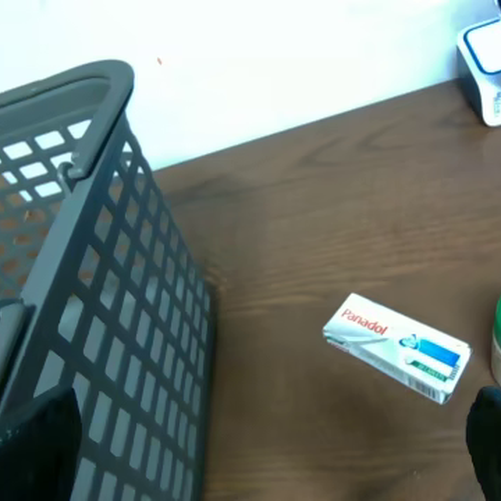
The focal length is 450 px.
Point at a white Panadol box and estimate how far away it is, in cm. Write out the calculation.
Pixel: (400, 345)
Endpoints: (335, 314), (459, 376)
Span in pixels = sqrt((459 - 335)^2 + (376 - 314)^2) = 139 px
Physical span: about 12.1 cm
Distance from the camera = focal length * physical span / span in pixels = 450 * 12.1 / 139 = 39.2 cm
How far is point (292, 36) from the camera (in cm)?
62.3
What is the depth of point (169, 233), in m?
0.389
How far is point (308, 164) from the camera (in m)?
0.644
